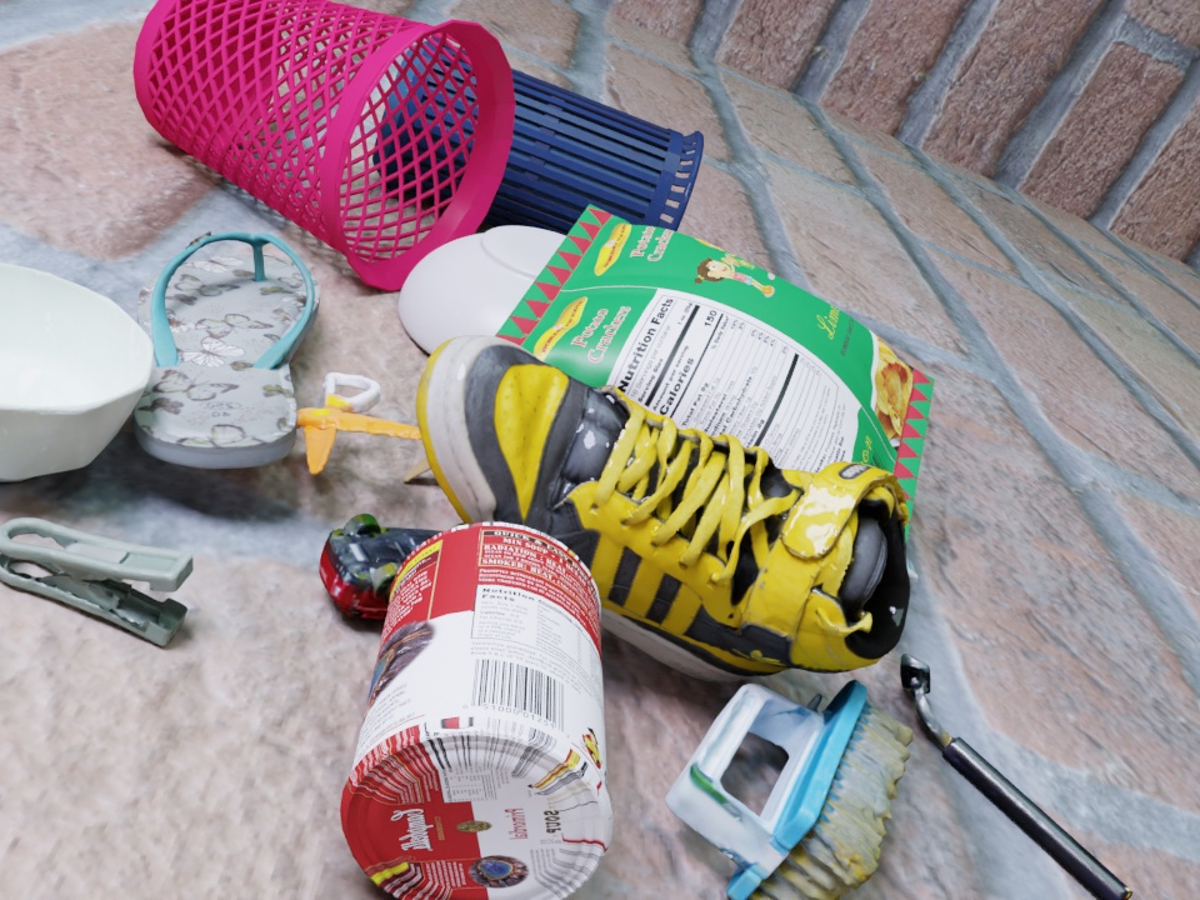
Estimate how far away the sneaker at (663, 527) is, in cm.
47.6
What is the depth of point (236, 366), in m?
0.569
